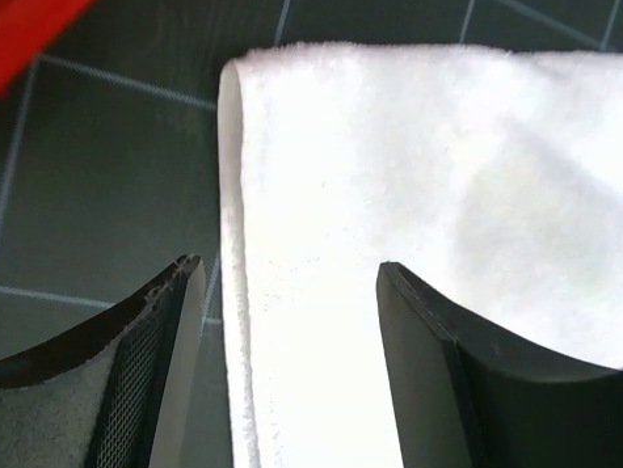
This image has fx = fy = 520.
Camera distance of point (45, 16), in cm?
15.2 cm.
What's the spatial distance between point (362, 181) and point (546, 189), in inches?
5.1 in.
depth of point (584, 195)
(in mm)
343 mm.
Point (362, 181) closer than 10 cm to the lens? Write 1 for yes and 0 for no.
0
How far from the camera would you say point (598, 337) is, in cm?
36.7 cm.
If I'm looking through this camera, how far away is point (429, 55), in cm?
27.7 cm.
